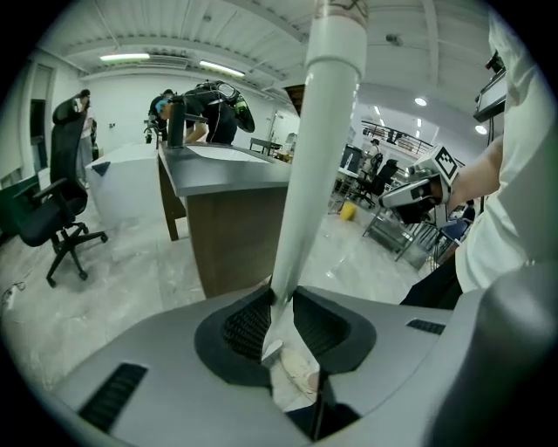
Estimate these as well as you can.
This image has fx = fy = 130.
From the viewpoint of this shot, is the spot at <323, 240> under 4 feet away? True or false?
False
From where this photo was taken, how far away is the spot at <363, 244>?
Around 5.6 feet
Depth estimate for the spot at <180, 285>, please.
Around 2.2 feet
